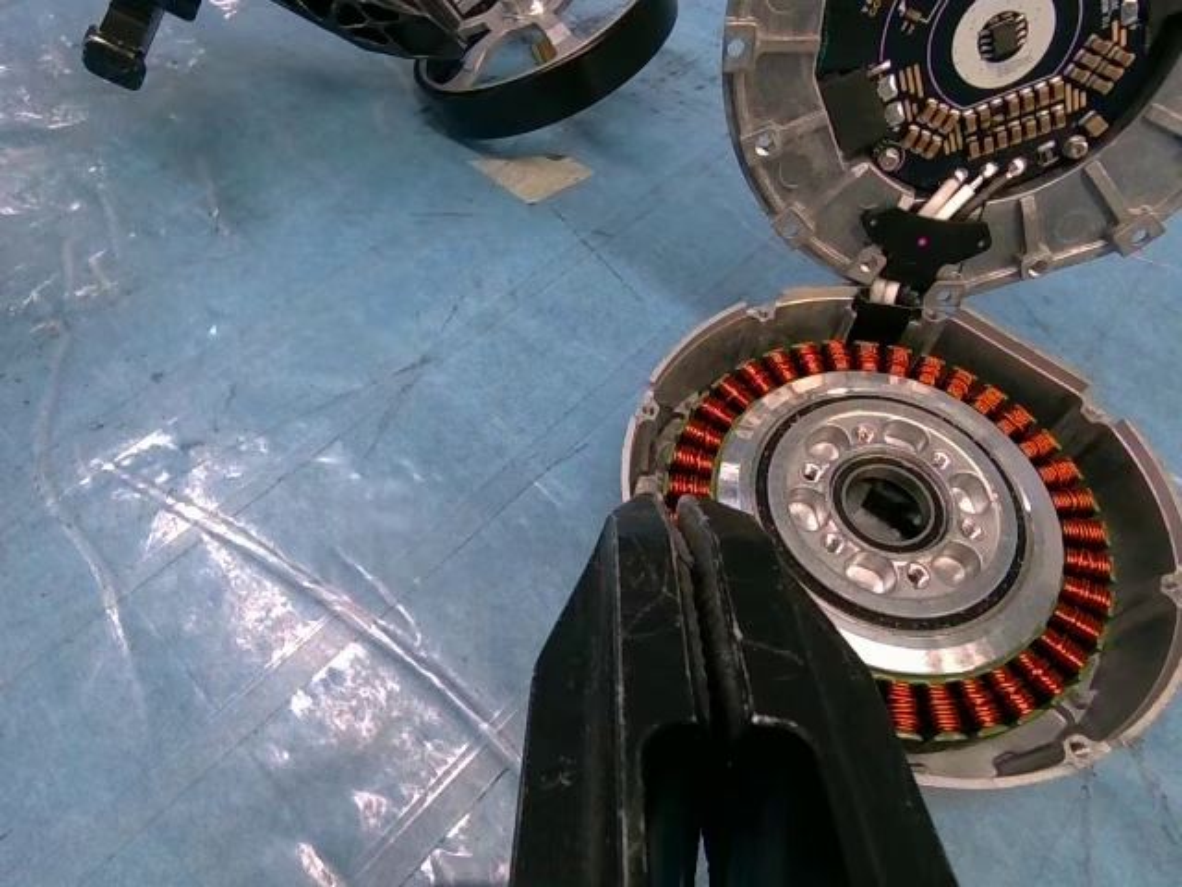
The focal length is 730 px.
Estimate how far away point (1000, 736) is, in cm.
11.6
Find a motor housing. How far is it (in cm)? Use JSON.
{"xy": [905, 518], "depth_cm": 13.4}
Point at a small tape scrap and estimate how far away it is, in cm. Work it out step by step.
Position in the image: (529, 176)
Endpoints: (492, 180), (586, 177)
Size in pixels = √((586 - 492)² + (180 - 177)²) = 94 px
Physical size ≈ 2.9 cm
Distance from the camera = focal length · physical size / size in pixels = 730 · 2.9 / 94 = 22.5 cm
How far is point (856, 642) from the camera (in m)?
0.118
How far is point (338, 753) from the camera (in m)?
0.135
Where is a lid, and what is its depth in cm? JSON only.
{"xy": [961, 109], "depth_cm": 13.3}
